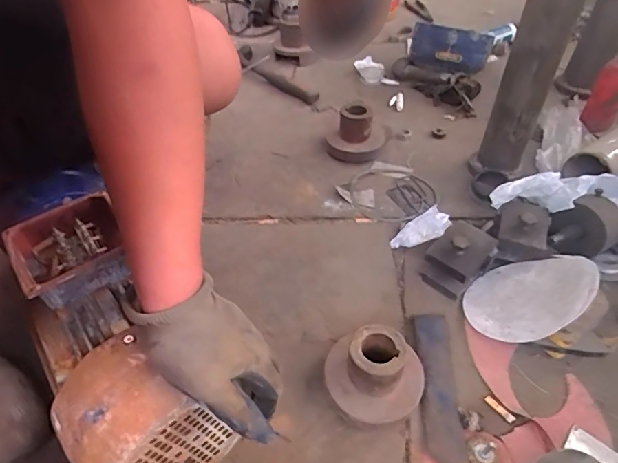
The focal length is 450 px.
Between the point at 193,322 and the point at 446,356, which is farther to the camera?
the point at 446,356

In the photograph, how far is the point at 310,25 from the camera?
1.16m

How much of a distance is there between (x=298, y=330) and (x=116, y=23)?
43.7cm

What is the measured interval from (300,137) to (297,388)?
1.903 feet

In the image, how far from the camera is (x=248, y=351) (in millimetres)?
380

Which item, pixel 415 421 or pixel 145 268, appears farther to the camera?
pixel 415 421

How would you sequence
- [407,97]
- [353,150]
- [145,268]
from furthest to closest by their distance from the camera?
[407,97] → [353,150] → [145,268]

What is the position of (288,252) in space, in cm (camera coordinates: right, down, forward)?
(-3.3, 3.3, 71.8)

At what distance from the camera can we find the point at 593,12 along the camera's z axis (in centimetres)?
110.3

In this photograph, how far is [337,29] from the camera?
1220 millimetres

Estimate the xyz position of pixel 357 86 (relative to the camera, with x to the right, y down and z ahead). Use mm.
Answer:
(121, -364, 1136)

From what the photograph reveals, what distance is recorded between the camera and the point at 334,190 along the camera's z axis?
0.82 metres

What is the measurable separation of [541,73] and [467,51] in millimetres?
346

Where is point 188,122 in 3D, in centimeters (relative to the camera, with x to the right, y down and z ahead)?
(-9.0, -8.2, 34.0)

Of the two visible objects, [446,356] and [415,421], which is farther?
[446,356]

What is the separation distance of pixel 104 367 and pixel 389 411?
299 mm

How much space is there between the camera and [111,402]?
1.182 feet

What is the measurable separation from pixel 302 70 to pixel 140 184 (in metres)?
1.00

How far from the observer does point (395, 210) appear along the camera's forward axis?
0.79 metres

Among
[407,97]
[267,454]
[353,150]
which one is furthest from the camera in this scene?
[407,97]

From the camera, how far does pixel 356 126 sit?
2.938ft

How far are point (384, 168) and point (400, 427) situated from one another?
19.93 inches

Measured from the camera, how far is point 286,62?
1.24 m
